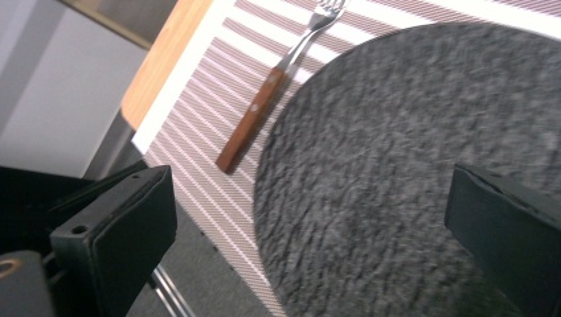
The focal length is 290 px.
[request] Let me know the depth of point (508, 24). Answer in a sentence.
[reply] I'd say 0.171m.
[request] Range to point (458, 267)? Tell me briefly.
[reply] 0.153m, roughly.
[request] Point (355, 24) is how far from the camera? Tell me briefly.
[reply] Estimated at 0.220m.
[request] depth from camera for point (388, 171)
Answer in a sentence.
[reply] I'd estimate 0.179m.
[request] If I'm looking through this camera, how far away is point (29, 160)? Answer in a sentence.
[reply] Its depth is about 1.119m.
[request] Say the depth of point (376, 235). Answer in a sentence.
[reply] That's 0.175m.
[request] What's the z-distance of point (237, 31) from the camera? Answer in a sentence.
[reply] I'd say 0.281m.
